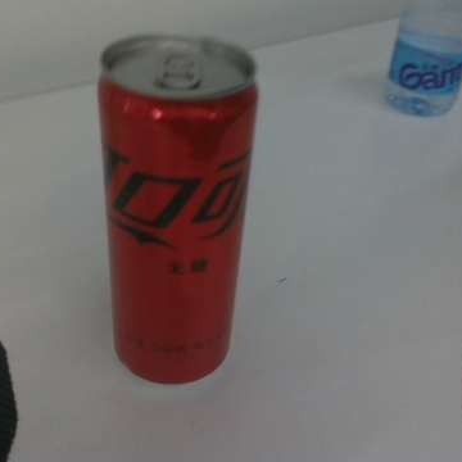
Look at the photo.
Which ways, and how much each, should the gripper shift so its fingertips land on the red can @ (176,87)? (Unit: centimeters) 1.6 left, then 4.5 up, then 8.9 forward
